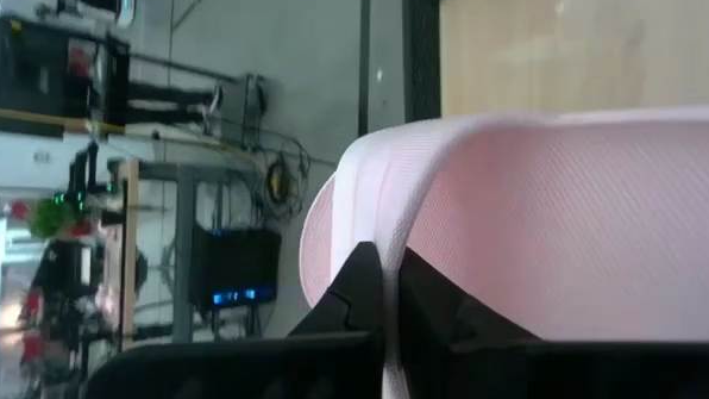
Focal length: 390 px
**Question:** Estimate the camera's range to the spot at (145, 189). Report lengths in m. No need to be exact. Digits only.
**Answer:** 2.5

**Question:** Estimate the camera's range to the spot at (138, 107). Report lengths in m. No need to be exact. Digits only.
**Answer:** 2.4

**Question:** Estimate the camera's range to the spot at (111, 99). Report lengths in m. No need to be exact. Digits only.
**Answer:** 2.2

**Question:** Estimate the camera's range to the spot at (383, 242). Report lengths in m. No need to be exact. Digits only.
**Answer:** 0.1

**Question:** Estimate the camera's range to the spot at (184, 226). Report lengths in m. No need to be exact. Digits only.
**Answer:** 2.3

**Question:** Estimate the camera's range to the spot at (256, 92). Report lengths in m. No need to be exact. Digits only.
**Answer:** 2.7

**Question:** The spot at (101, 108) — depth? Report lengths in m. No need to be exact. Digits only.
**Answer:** 2.2

